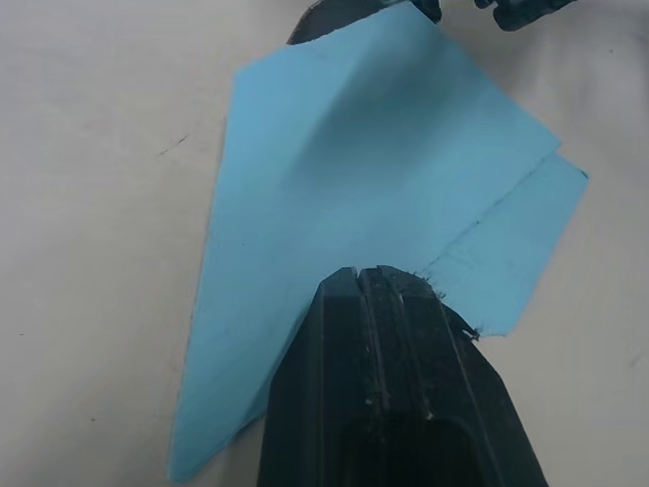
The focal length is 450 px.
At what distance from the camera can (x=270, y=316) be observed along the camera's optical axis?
91 mm

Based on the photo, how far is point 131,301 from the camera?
0.093m

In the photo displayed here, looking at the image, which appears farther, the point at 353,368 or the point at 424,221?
the point at 424,221

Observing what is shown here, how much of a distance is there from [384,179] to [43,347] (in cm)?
8.5

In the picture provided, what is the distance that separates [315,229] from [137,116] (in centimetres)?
6.1

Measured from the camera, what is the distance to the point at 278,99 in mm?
124

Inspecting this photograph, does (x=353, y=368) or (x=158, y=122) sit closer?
(x=353, y=368)

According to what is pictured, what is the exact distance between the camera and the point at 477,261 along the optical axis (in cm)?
10.9

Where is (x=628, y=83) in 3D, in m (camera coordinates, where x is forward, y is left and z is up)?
(0.187, -0.131, 0.069)

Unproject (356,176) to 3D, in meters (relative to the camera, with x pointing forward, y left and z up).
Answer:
(0.114, -0.008, 0.017)

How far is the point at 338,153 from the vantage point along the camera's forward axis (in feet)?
0.381

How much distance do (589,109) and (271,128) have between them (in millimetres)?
129

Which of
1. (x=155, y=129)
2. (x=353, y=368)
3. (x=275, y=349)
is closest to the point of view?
(x=353, y=368)

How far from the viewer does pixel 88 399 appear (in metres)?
0.084

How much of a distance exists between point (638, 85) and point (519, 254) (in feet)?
0.439

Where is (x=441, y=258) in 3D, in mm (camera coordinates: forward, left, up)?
(107, -28, -4)

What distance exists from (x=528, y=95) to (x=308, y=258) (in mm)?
116

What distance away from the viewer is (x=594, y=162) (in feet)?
0.485

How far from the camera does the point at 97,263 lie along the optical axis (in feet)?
0.318

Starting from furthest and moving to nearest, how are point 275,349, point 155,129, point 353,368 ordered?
1. point 155,129
2. point 275,349
3. point 353,368

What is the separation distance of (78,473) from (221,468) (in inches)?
0.99

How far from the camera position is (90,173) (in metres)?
0.109
